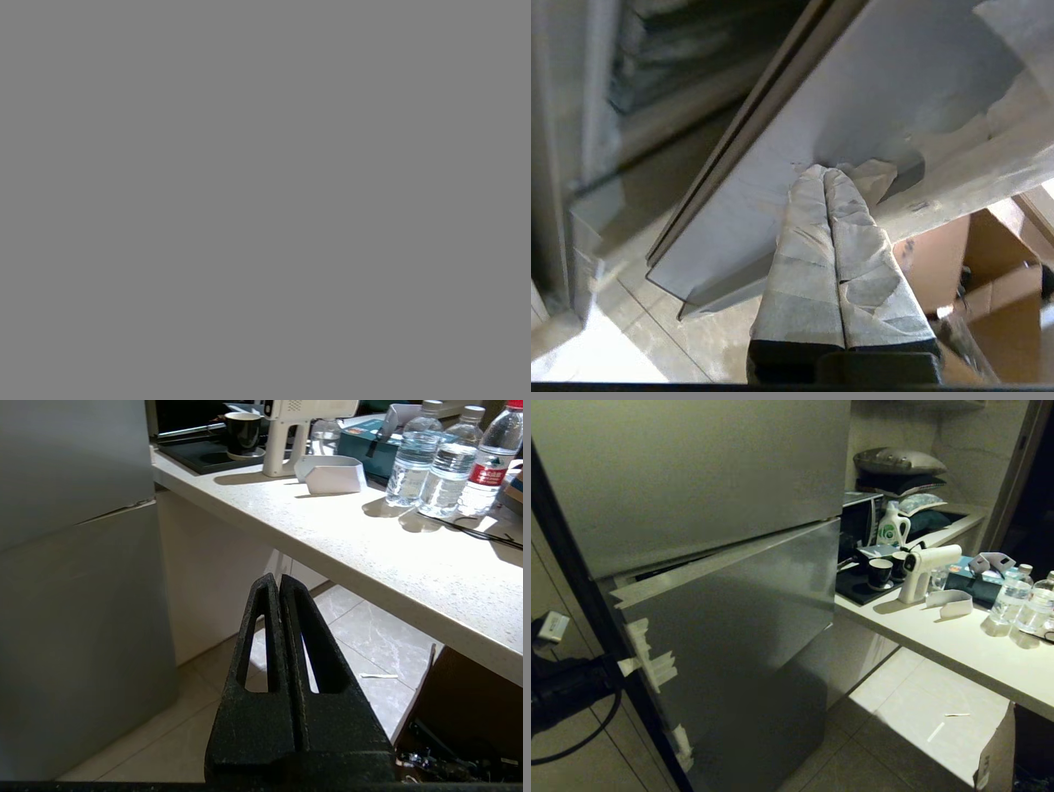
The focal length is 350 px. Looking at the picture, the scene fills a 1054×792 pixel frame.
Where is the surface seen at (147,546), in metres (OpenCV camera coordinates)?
(-0.279, -0.120, 0.847)

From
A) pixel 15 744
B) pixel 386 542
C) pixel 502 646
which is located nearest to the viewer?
pixel 502 646

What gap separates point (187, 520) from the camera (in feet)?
3.297

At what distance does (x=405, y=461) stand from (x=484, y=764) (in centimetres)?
97.1

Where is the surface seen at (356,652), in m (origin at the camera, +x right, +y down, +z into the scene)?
(0.402, 0.242, 1.502)

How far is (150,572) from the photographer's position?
0.889 metres

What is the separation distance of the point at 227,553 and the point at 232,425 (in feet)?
1.443

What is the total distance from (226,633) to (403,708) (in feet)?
2.381

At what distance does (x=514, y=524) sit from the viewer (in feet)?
2.220

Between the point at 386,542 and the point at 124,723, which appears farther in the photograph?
the point at 124,723

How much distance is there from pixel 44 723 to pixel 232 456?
0.833 m

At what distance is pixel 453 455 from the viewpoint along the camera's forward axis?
632 mm

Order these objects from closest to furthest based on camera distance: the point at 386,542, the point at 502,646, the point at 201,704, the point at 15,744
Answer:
the point at 502,646 < the point at 386,542 < the point at 15,744 < the point at 201,704

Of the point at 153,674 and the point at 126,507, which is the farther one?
the point at 153,674

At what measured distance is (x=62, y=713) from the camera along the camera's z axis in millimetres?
905

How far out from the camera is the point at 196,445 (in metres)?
0.920

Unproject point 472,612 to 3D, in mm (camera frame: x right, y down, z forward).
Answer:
(276, 22, 467)

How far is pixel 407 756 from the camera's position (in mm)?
1083

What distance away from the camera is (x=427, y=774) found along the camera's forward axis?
3.374 ft

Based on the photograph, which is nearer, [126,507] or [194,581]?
[126,507]

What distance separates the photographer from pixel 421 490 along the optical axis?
0.701 metres

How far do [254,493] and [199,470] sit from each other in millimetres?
162

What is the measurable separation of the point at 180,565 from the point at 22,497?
493mm
